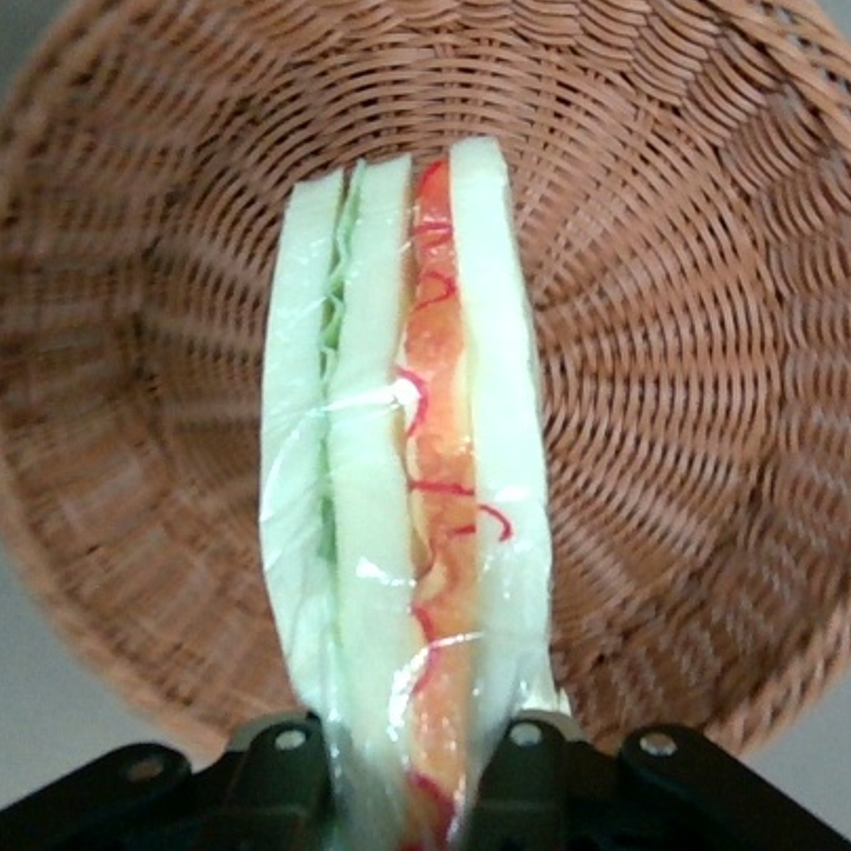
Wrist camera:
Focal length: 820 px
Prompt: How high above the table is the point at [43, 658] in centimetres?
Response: 0.0

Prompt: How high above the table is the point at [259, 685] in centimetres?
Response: 3.8

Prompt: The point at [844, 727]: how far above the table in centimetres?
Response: 0.0

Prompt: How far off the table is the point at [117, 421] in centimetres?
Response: 2.2

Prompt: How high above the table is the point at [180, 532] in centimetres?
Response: 2.1

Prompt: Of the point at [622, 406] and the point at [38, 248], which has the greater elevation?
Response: point at [38, 248]

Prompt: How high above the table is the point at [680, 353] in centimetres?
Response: 1.9

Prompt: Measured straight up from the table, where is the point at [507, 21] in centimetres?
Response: 2.0

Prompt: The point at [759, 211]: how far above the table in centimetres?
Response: 1.7

